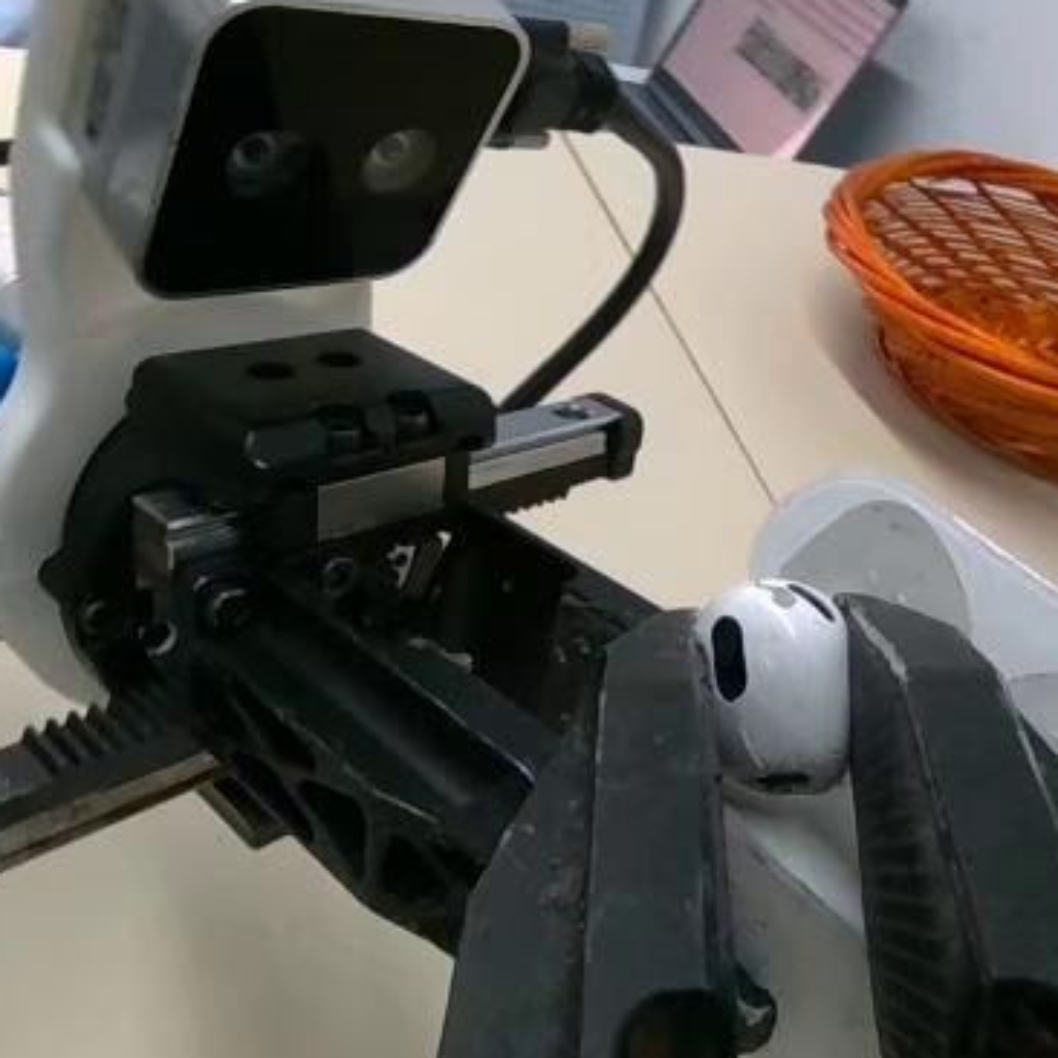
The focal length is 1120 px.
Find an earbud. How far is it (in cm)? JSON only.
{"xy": [770, 637], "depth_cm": 9.0}
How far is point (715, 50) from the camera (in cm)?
108.4
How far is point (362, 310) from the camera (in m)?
0.171
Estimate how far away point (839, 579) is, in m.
0.115
